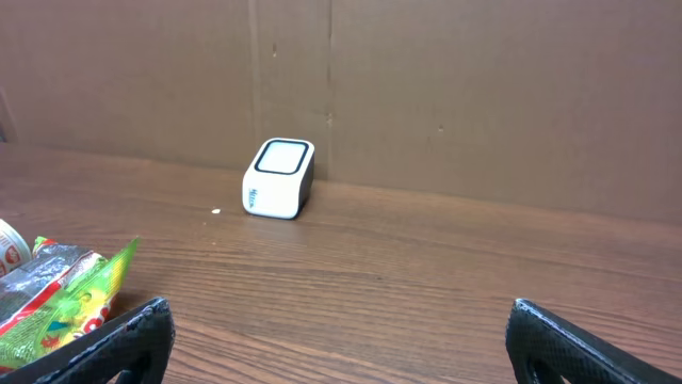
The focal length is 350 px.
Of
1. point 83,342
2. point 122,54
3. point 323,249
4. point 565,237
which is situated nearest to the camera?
point 83,342

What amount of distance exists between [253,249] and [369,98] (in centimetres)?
31.6

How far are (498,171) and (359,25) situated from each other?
33.1 cm

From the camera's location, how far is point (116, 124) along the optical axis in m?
0.739

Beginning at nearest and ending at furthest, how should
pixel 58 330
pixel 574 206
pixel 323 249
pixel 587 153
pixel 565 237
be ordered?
pixel 58 330, pixel 323 249, pixel 565 237, pixel 587 153, pixel 574 206

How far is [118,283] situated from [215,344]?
0.108 metres

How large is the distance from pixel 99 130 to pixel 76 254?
53.3 centimetres

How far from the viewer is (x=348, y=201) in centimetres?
58.5

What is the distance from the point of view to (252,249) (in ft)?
1.471

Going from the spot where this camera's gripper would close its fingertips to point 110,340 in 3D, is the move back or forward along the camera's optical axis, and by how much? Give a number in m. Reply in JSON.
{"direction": "back", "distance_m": 0.025}

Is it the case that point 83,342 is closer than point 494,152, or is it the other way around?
point 83,342

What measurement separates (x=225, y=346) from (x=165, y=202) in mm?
333

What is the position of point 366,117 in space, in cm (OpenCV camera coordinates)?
(4.9, -12.6, 60.2)

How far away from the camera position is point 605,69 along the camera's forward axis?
1.608 ft

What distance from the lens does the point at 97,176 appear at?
0.651m

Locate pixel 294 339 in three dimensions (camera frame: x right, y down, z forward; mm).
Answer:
(-40, 138, 319)

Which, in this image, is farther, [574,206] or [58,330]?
[574,206]

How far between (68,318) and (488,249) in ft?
1.536

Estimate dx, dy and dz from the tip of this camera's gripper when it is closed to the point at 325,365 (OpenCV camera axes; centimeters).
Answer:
(-1.0, 11.5, 20.1)

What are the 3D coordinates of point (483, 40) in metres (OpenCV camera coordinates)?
(0.217, -0.225, 0.513)

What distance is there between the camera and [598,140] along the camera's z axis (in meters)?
0.526

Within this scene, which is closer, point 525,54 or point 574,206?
point 525,54

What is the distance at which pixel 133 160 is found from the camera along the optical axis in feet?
2.412

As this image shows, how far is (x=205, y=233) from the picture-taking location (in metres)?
0.480

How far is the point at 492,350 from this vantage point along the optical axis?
0.313 meters

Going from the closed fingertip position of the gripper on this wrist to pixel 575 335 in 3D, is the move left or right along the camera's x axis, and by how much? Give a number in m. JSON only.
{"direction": "right", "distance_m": 0.049}

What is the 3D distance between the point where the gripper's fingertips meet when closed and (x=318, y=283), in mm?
307
